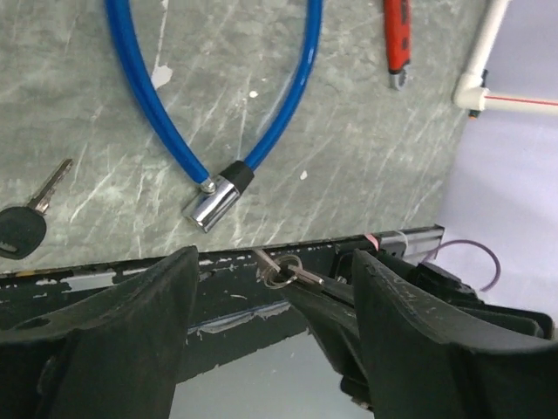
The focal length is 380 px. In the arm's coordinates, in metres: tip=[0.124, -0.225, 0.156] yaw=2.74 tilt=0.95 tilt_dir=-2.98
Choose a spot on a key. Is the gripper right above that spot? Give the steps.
Key: at (15, 231)
Spot straight below the gripper: (105, 174)
Gap right in the image ≈ -0.055 m
Gap up in the image ≈ -0.018 m
Image right, in the arm's axes = (cos(yaw), sin(yaw)) = (cos(2.74), sin(2.74)) = (-0.920, 0.391)
Image up, in the arm's axes = (-sin(yaw), cos(yaw)) = (-0.391, -0.920)
Move = gap right · image right + gap up · image up = -0.055 · (-0.920, 0.391) + (-0.018) · (-0.391, -0.920) = (0.058, -0.005) m
Target = tip + move = (0.124, -0.225) + (0.058, -0.005) = (0.182, -0.230) m
Length of the move = √(0.058² + (-0.005)²) = 0.058 m
Lined up (within 0.02 m)? 0.058 ≥ 0.02, so no
